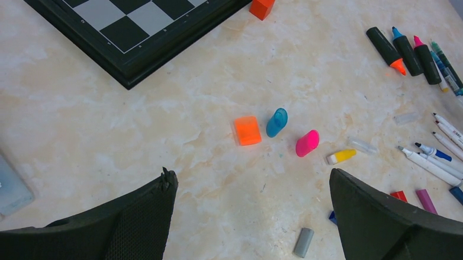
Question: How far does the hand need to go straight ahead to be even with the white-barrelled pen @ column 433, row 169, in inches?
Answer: 5 inches

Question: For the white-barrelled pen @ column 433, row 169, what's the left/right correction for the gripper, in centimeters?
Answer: right: 26 centimeters

